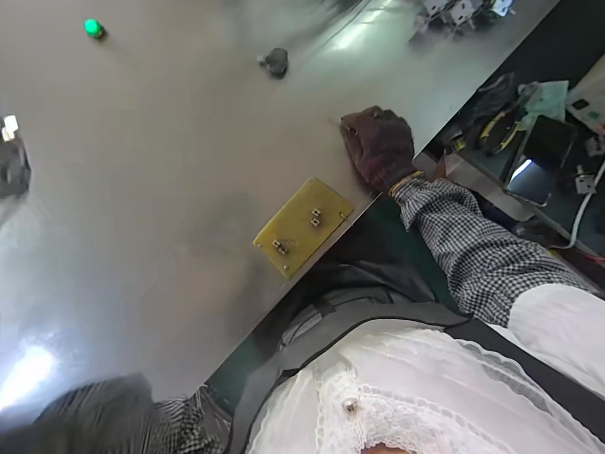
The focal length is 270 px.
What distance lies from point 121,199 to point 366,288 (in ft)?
2.058

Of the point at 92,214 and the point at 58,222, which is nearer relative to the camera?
the point at 58,222

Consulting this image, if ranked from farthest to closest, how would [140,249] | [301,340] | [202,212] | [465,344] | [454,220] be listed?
[202,212] → [140,249] → [454,220] → [301,340] → [465,344]

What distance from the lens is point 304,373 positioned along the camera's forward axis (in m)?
0.239

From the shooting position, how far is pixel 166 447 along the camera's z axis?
260 mm

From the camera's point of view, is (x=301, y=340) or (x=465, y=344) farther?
(x=301, y=340)

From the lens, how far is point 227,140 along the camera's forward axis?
83.5 cm

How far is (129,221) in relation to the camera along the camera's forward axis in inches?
27.42

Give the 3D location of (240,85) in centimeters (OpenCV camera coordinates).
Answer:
(-17.5, -40.1, 77.7)

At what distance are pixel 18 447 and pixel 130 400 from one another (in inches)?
3.10

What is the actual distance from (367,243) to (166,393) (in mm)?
601

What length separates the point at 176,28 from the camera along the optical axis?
693mm

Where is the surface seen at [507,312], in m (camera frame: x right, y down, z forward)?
(0.215, 0.089, 0.287)

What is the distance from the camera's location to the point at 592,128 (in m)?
0.503

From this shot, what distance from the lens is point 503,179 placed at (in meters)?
0.534

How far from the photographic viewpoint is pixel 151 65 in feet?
2.296

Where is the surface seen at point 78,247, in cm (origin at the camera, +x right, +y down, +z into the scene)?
(-48.3, 4.4, 59.0)

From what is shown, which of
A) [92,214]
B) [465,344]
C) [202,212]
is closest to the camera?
[465,344]

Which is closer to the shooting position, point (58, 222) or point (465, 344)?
point (465, 344)

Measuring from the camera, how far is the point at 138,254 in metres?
0.709

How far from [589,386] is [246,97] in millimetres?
854

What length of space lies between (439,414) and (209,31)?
87.8 centimetres

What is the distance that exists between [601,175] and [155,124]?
38.95 inches
